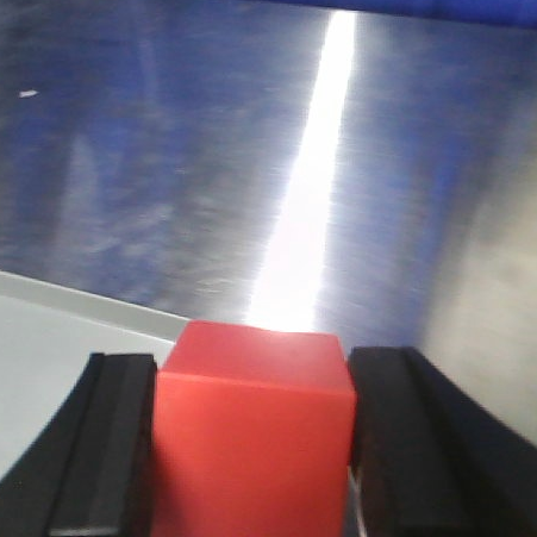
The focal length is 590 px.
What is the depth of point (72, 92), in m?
0.412
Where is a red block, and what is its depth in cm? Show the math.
Location: (255, 409)
Edges: (153, 428), (351, 432)
Size in the image = sqrt((351 - 153)**2 + (432 - 428)**2) = 198 px
True size ~ 3.3 cm
Depth = focal length * true size / size in the image = 590 * 3.3 / 198 = 9.8 cm
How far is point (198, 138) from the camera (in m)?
0.383
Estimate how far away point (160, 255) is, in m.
0.345
